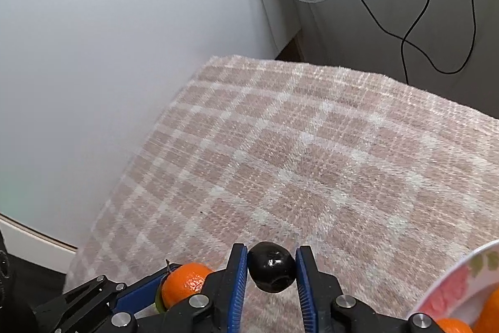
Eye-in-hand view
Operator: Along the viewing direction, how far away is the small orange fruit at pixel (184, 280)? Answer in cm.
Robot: 13.8cm
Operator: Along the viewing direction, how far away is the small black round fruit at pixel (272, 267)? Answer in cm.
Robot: 11.4cm
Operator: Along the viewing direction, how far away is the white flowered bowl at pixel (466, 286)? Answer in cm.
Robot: 10.5cm
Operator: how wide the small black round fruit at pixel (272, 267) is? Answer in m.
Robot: 0.021m
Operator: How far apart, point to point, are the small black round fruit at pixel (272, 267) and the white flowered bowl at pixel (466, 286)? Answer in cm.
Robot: 11.2cm
